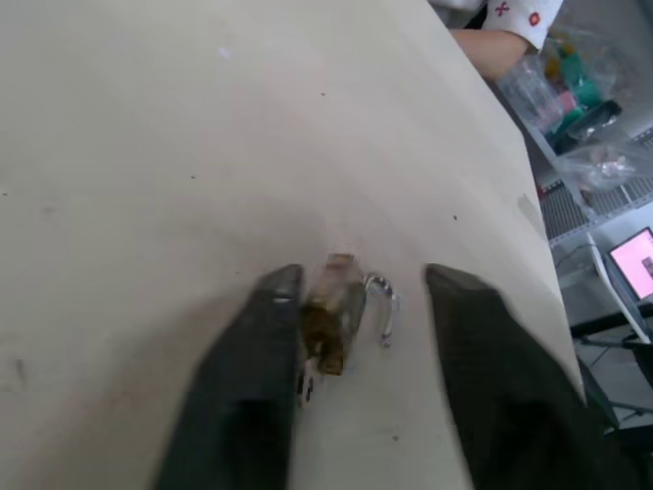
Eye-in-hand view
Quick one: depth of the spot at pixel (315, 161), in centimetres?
14.8 centimetres
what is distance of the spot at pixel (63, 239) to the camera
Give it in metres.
0.075 metres
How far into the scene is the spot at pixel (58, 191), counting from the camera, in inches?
3.1 inches
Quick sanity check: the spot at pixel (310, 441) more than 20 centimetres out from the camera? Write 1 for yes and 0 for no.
0
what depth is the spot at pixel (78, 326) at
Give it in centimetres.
7.0 centimetres
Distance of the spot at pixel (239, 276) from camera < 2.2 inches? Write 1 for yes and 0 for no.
0
